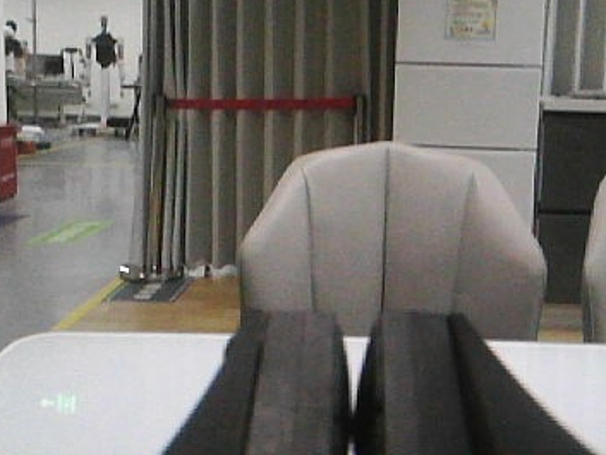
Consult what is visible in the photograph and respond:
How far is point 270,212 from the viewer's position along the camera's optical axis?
1.344m

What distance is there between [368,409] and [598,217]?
4.285 ft

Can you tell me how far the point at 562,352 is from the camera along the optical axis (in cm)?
89.4

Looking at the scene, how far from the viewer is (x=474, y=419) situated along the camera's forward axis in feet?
0.308

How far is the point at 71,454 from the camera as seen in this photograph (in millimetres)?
666

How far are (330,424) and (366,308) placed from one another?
1315mm

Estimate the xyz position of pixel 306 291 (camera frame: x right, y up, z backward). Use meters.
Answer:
(0.006, -0.101, -1.357)

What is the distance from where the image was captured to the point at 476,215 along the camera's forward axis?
1355mm

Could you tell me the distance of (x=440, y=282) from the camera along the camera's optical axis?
4.510 ft

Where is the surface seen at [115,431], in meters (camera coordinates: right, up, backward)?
(-0.149, -0.163, -0.707)

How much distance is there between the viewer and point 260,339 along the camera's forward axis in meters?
0.108

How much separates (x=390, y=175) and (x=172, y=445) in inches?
53.21

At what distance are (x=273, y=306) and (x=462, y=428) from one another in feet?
3.983

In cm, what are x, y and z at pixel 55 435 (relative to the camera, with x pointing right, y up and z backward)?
(-19.4, -16.3, -70.0)

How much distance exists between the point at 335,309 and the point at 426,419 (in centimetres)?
129.7

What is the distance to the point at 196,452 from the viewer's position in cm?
8.6

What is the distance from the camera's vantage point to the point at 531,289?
1.275m

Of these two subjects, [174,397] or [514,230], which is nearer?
[174,397]

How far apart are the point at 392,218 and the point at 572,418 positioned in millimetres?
714
